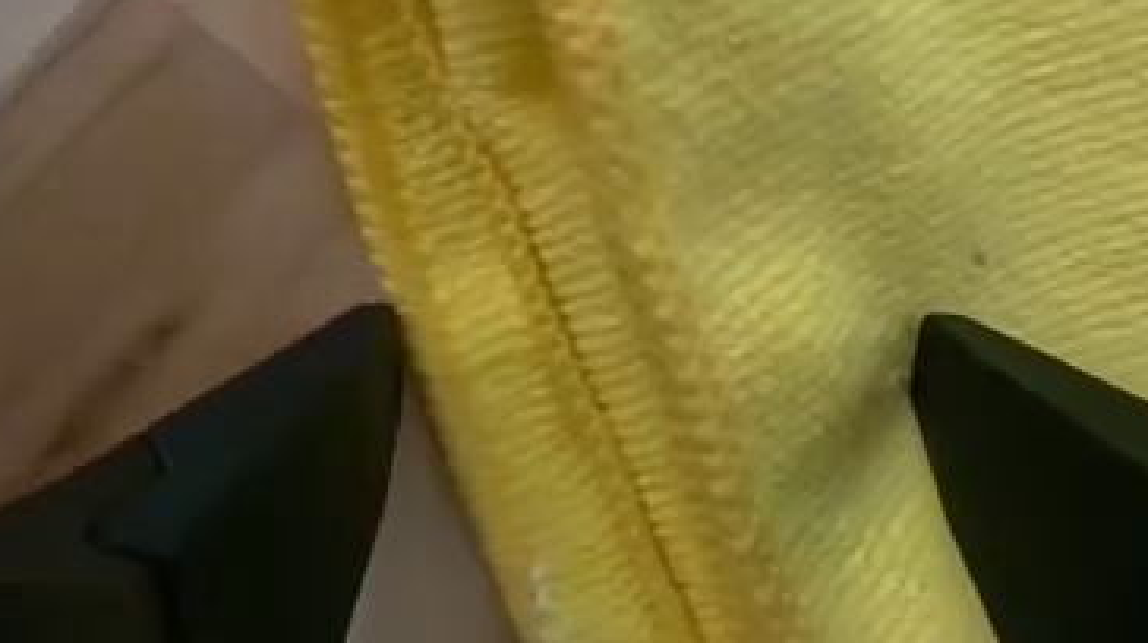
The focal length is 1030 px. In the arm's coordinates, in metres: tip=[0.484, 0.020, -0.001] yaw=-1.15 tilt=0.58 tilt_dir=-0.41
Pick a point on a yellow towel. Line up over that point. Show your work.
Yellow towel: at (812, 36)
Where the gripper would land: (679, 363)
Gap right in the image ≈ 0.006 m
Gap up in the image ≈ 0.033 m
Image right, in the arm's axes = (cos(yaw), sin(yaw)) = (cos(-1.15), sin(-1.15)) = (0.408, -0.913)
Image up, in the arm's axes = (-sin(yaw), cos(yaw)) = (0.913, 0.408)
Move = gap right × image right + gap up × image up = 0.006 × (0.408, -0.913) + 0.033 × (0.913, 0.408) = (0.033, 0.008) m
Target = tip + move = (0.484, 0.020) + (0.033, 0.008) = (0.517, 0.028) m
Length of the move = √(0.033² + 0.008²) = 0.034 m
Lined up to begin with (within 0.02 m)? 0.034 ≥ 0.02, so no
